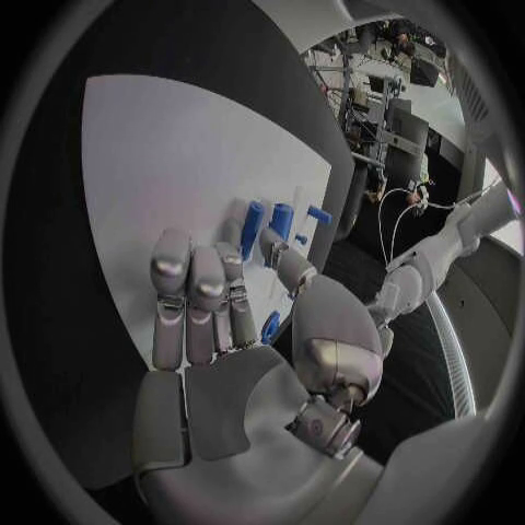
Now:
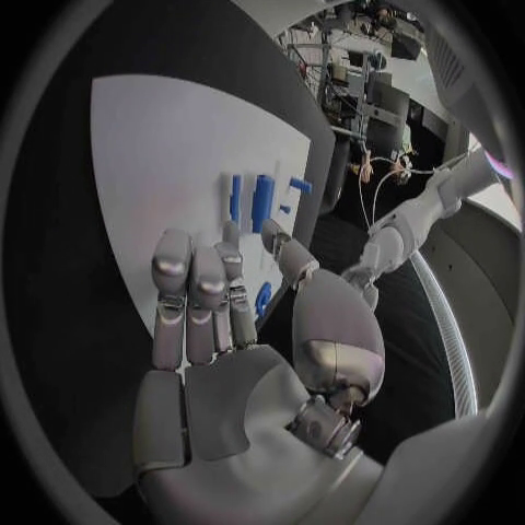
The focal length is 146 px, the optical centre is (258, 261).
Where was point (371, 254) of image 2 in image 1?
[389, 294]
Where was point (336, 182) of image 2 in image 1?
[352, 208]
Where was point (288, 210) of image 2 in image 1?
[304, 241]
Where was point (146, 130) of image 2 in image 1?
[143, 142]
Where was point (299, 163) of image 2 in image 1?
[317, 190]
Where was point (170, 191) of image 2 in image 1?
[169, 215]
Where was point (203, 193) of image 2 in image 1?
[210, 218]
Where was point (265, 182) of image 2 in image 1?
[283, 212]
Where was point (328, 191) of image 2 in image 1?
[344, 217]
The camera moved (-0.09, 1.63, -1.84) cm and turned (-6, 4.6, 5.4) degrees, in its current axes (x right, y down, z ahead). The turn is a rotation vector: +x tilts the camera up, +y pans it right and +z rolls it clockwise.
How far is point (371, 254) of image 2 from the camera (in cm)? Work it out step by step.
Match in image 1: (389, 294)
Lens distortion: too large to triangulate
Depth: about 27.4 cm
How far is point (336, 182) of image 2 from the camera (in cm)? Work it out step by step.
Match in image 1: (352, 208)
Lens distortion: too large to triangulate
Depth: about 127.8 cm
